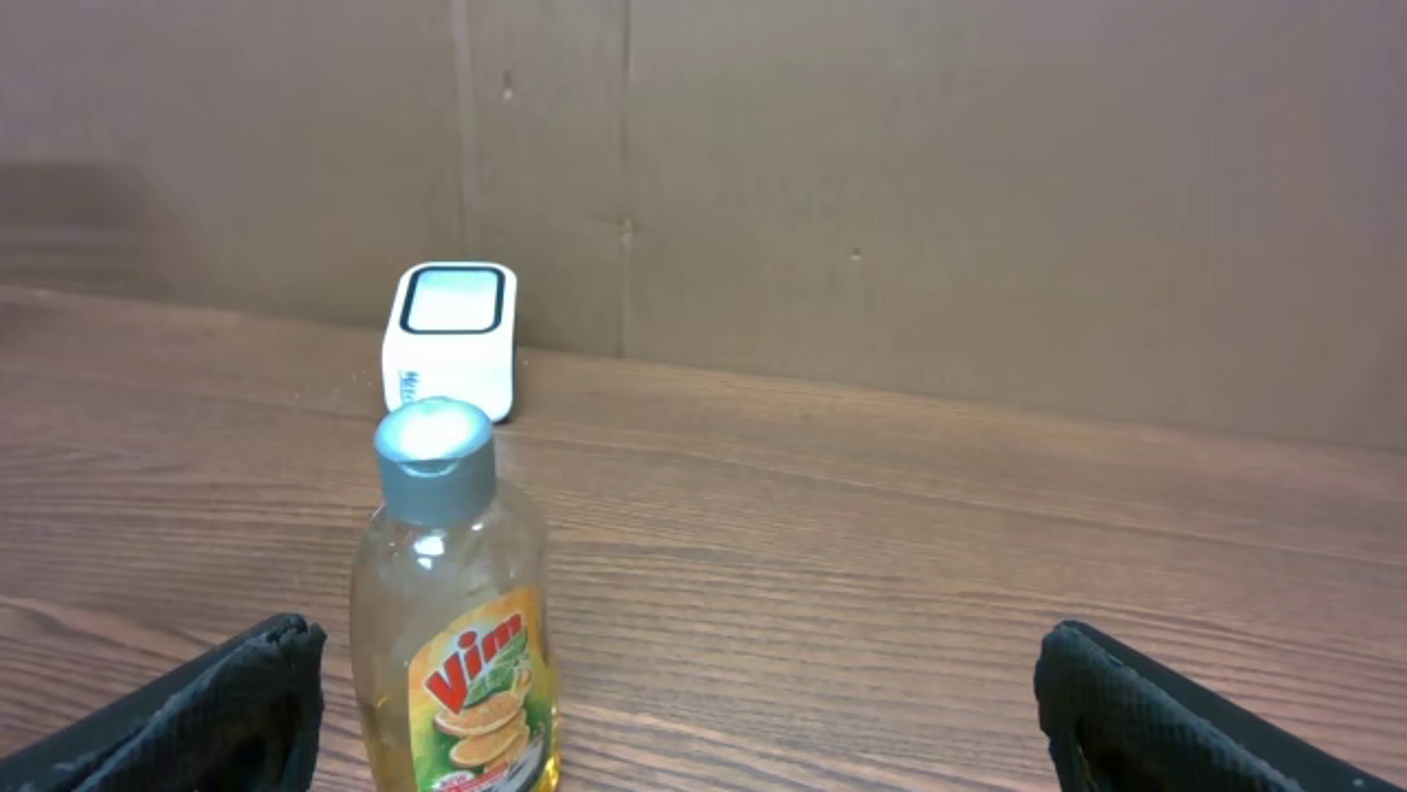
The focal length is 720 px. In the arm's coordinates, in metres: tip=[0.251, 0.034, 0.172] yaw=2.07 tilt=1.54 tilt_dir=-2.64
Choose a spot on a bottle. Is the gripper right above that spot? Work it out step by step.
Bottle: at (451, 656)
Going straight down, the gripper lands: below the picture
Error right in the picture ≈ -0.066 m
Error up in the picture ≈ 0.081 m
Picture right, in the arm's axes = (cos(yaw), sin(yaw)) = (cos(2.07), sin(2.07)) = (-0.479, 0.878)
Picture up, in the arm's axes = (-sin(yaw), cos(yaw)) = (-0.878, -0.479)
Move = error right × picture right + error up × picture up = -0.066 × (-0.479, 0.878) + 0.081 × (-0.878, -0.479) = (-0.040, -0.097) m
Target = tip + move = (0.251, 0.034) + (-0.040, -0.097) = (0.211, -0.063) m
Length of the move = √((-0.040)² + (-0.097)²) = 0.105 m
Lined up (within 0.02 m)? 0.105 ≥ 0.02, so no
